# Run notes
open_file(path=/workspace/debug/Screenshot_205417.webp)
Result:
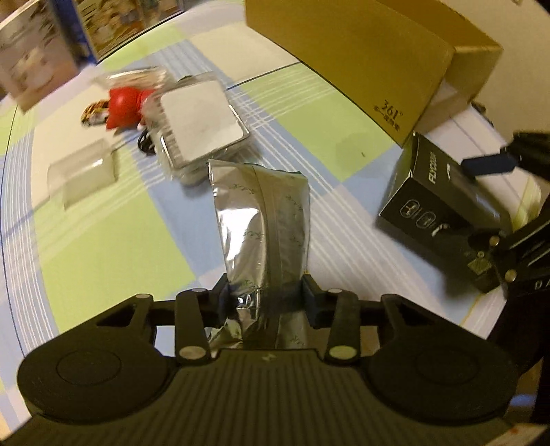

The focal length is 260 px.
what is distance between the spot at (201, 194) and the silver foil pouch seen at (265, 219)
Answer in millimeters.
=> 106
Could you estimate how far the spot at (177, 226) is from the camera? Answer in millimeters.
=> 204
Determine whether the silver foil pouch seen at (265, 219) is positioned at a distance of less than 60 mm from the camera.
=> Nope
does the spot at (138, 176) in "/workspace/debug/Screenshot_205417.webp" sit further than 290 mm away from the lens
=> Nope
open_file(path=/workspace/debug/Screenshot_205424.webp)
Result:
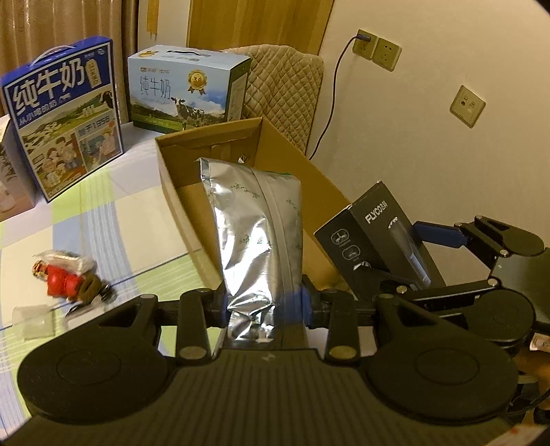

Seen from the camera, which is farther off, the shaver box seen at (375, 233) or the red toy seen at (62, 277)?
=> red toy
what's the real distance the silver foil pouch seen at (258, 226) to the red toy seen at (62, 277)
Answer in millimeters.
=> 360
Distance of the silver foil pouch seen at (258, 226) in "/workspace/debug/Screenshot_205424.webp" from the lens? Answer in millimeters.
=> 124
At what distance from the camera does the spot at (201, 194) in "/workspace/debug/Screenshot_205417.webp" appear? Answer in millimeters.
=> 216
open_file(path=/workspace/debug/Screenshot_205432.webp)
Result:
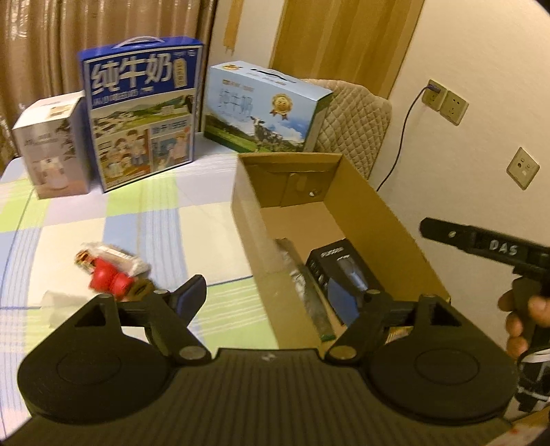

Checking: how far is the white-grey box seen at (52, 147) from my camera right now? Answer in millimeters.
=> 332
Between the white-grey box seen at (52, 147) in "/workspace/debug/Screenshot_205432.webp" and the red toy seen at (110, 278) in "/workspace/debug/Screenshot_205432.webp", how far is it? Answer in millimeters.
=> 276
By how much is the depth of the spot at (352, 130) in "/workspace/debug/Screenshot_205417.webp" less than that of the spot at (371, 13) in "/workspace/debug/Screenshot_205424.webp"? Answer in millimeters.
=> 323
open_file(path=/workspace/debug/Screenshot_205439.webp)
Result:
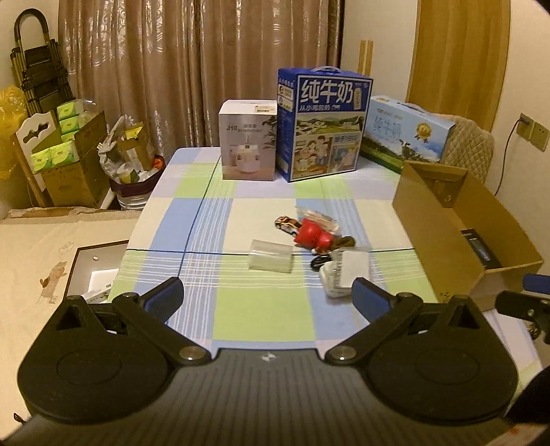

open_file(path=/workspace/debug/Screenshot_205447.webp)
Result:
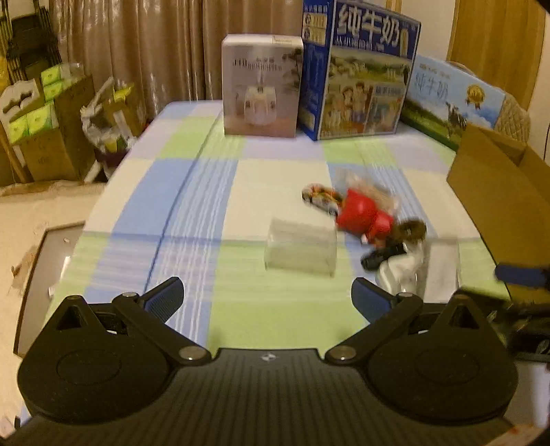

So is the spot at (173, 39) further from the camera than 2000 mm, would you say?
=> Nope
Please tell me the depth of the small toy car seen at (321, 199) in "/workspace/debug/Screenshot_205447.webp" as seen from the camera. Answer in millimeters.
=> 327
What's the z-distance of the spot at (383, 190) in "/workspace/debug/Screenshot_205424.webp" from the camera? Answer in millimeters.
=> 211
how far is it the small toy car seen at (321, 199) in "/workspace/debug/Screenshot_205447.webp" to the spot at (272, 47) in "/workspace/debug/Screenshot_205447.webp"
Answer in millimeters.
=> 258
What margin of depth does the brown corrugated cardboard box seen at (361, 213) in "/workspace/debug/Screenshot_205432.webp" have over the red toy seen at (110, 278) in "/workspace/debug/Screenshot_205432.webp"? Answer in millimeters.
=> 144
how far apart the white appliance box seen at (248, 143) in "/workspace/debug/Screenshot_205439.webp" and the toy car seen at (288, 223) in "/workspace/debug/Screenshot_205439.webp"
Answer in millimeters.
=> 223
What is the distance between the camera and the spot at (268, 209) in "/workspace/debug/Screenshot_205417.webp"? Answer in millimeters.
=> 132
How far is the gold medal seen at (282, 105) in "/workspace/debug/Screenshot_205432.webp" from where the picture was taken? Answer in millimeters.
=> 509
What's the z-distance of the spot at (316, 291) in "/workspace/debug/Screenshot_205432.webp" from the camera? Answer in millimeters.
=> 396
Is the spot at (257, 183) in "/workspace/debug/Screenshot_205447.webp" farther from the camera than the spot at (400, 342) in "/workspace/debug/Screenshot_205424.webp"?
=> Yep
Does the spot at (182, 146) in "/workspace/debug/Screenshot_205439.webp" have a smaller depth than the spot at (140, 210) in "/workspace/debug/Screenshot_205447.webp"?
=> Nope
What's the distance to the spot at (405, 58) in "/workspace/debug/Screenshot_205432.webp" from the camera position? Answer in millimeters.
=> 705
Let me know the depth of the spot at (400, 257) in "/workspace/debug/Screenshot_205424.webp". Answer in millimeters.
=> 177
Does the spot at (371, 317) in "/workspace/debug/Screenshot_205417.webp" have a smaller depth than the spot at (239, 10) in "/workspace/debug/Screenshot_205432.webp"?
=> Yep
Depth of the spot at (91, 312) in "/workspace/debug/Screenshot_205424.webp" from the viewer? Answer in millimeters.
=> 245
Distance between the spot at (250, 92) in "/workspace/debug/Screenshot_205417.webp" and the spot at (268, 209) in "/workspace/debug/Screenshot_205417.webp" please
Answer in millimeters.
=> 200
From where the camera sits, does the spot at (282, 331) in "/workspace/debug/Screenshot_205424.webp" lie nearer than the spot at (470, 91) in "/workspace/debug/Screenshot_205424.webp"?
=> Yep
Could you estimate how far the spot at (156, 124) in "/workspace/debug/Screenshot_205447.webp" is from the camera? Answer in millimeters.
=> 504
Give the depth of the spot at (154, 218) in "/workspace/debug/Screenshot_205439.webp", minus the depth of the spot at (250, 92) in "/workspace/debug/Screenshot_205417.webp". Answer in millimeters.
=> 261
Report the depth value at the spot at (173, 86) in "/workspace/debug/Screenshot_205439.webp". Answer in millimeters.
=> 1403
